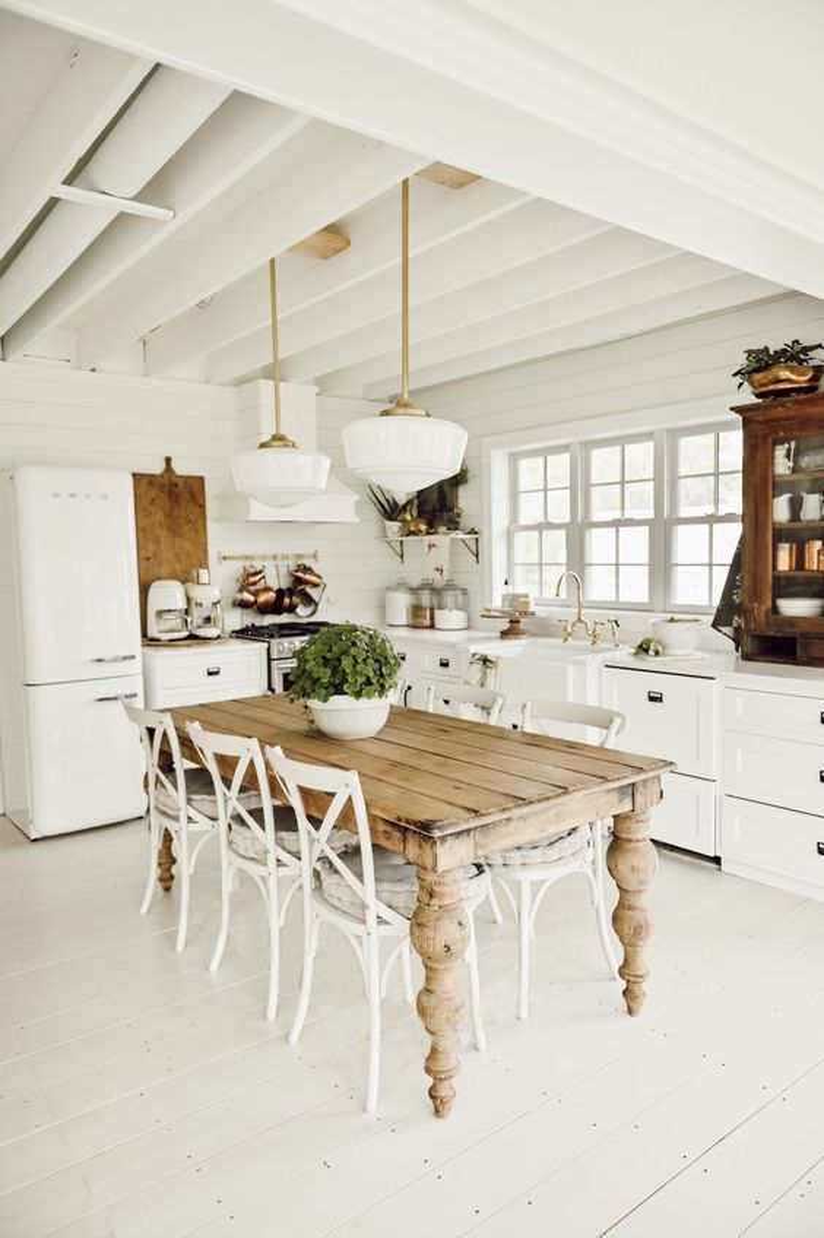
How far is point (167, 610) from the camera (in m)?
5.293
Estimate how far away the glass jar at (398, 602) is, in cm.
623.4
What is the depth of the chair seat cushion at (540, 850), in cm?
280.9
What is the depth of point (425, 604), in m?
6.160
